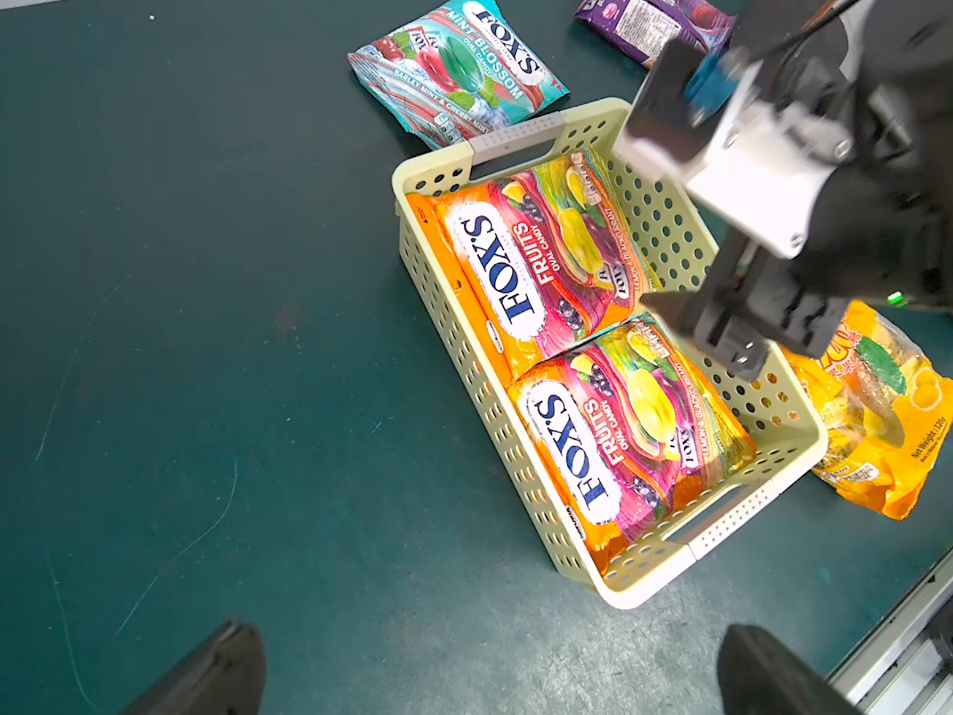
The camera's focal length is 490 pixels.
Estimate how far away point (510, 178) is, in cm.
36.2
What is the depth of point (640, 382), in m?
0.358
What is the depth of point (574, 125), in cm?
37.6
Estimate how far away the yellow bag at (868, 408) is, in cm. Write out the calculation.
Actual span ≈ 13.5 cm
Edge pixels: (815, 472), (919, 349)
Span in pixels = √((919 - 815)² + (472 - 349)²) = 161 px
Distance = focal length × actual span / span in pixels = 490 × 13.5 / 161 = 41.1 cm
